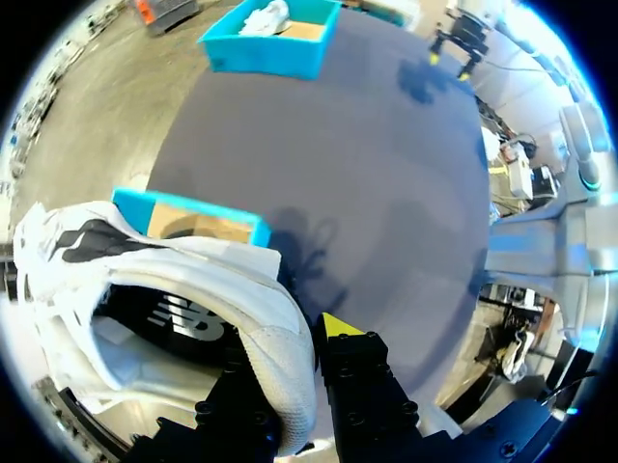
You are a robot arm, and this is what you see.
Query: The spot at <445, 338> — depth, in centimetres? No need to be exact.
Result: Approximately 44 centimetres.
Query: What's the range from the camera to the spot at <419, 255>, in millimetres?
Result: Approximately 433 millimetres.
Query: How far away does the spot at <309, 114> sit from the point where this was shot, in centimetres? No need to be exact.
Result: Approximately 42 centimetres.
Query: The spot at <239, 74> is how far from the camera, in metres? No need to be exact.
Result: Approximately 0.41 metres.
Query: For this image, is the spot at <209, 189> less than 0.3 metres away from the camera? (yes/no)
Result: No.
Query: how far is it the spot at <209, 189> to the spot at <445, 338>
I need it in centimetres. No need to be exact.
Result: Approximately 73 centimetres.
